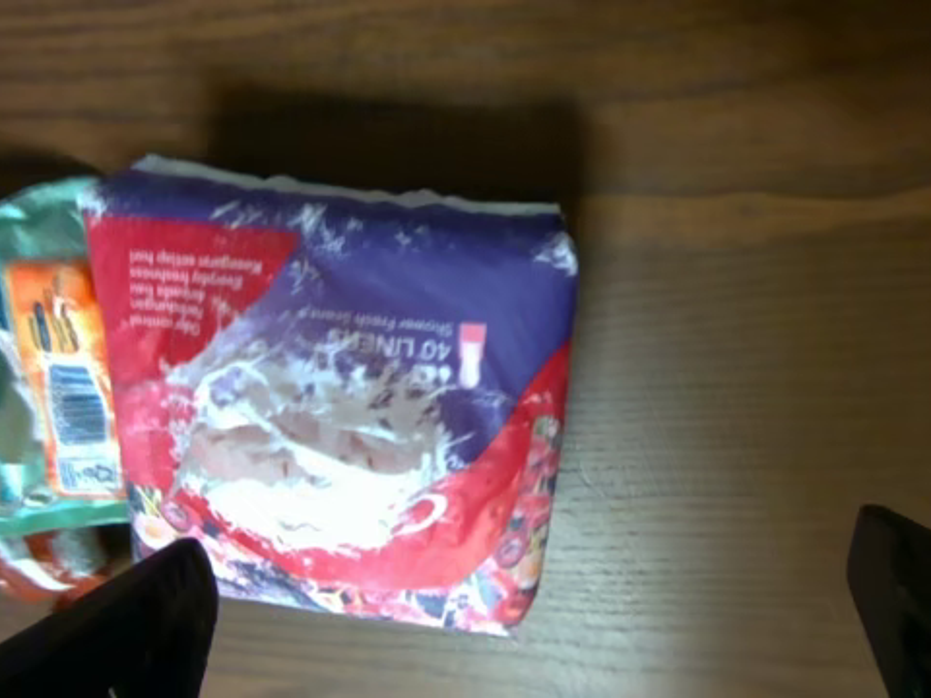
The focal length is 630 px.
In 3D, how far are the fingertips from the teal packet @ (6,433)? Approximately 19.8 cm.
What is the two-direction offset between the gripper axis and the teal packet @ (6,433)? 16.6 cm to the left; 4.0 cm down.
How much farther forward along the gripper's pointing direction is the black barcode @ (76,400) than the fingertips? Approximately 9.0 cm.
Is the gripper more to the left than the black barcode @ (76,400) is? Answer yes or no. No.
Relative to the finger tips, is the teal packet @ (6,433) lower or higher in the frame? Higher.
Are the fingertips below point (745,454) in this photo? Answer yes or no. Yes.
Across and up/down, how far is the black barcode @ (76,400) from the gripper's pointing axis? 13.0 cm to the left; 2.1 cm down.
